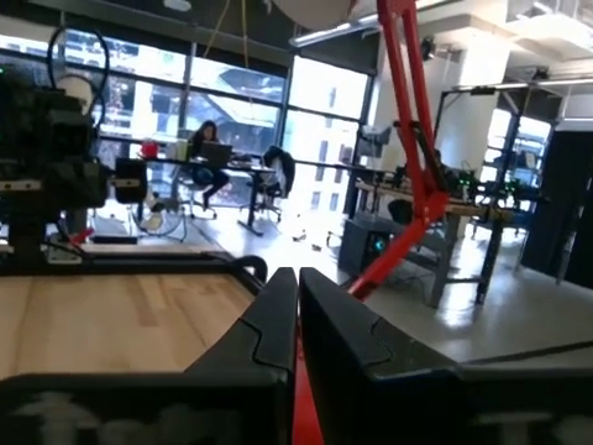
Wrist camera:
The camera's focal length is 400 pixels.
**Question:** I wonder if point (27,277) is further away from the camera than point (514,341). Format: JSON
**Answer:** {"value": false}

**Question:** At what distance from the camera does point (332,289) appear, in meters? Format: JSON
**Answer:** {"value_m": 0.09}

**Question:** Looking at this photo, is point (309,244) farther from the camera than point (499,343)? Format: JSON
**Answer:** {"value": true}

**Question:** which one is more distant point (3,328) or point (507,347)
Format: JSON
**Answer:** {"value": "point (507,347)"}

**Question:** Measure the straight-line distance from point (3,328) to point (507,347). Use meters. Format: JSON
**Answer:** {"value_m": 2.96}

